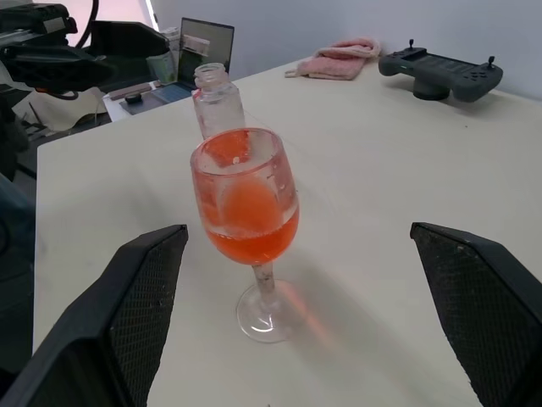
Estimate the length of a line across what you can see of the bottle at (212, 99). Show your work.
True size ≈ 6.0 cm
Opposite edges: (194, 104), (239, 93)
Size in the image = sqrt((239 - 194)^2 + (104 - 93)^2) = 46 px
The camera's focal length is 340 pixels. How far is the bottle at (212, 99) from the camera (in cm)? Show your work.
Distance from the camera = focal length * true size / size in the image = 340 * 6.0 / 46 = 44.3 cm
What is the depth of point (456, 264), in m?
0.079
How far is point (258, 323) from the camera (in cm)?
30.2
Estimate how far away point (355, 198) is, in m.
0.424
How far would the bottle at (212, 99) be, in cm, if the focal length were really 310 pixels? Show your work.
Distance from the camera = focal length * true size / size in the image = 310 * 6.0 / 46 = 40.4 cm
